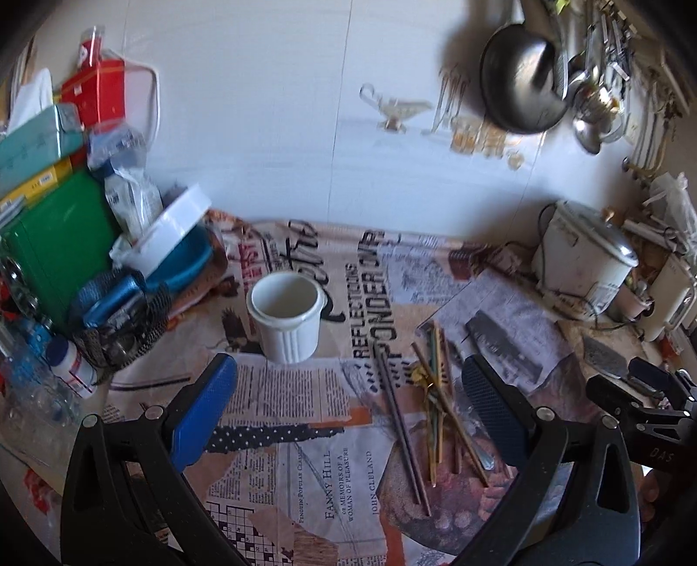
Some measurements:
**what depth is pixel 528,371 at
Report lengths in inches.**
14 in

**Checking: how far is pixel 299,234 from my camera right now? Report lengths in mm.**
504 mm

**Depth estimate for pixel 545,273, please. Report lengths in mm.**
488 mm

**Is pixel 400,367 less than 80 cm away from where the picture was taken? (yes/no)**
Yes

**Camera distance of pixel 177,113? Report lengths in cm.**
33 cm

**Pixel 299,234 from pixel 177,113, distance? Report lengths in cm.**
34 cm

